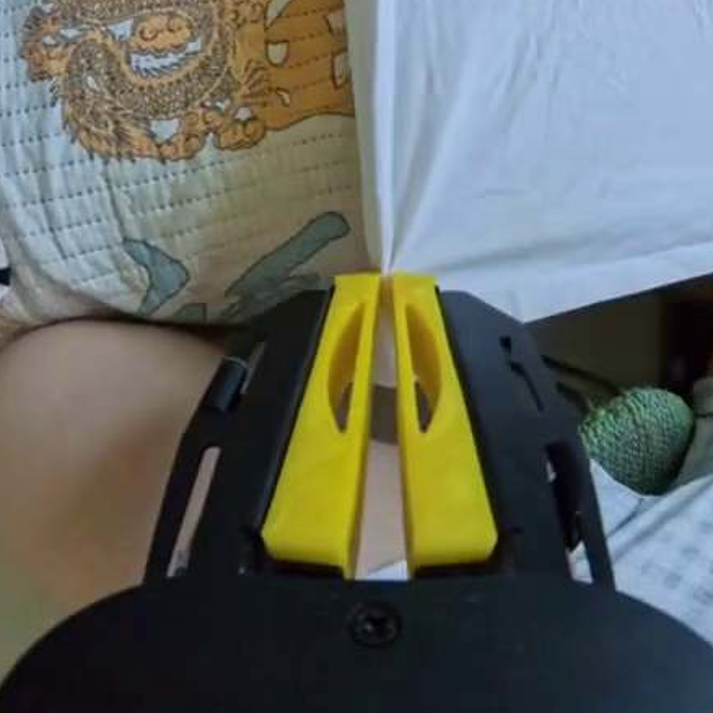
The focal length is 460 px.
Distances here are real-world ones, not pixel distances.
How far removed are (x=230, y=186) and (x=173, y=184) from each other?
29 mm

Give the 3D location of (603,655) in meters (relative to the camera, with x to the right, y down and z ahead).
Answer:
(0.030, 0.039, 0.047)

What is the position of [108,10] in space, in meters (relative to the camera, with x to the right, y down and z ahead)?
(-0.129, -0.163, 0.164)

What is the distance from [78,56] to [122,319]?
141mm

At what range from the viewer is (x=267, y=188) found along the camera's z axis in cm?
22.1

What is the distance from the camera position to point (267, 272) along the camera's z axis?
25.1 centimetres

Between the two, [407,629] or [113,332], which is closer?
[407,629]

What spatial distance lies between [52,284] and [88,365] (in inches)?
1.82

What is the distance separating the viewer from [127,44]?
0.571 ft

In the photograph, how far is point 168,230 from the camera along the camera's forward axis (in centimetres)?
21.5

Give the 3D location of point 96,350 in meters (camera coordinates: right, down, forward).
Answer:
(-0.132, 0.001, 0.214)

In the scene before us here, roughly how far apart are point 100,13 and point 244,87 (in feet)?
0.286

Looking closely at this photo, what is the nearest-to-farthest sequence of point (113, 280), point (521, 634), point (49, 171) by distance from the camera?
point (521, 634) → point (49, 171) → point (113, 280)

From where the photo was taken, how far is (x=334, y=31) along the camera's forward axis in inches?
7.85

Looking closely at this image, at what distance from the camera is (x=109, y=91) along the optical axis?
17.8cm

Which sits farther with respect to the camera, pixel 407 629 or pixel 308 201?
pixel 308 201

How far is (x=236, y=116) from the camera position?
7.88 inches

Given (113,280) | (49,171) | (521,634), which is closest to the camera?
(521,634)

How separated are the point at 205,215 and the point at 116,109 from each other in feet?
0.230

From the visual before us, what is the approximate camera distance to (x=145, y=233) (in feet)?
0.692

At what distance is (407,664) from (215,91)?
0.761 ft

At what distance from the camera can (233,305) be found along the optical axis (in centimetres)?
26.0
